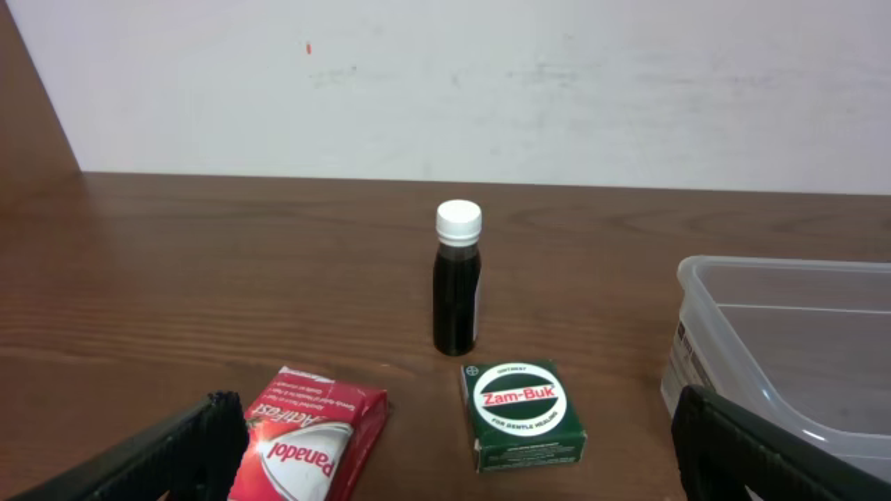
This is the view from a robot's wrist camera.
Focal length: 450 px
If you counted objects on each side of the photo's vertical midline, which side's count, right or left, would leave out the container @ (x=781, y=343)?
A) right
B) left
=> B
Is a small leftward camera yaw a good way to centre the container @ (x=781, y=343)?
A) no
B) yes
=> A
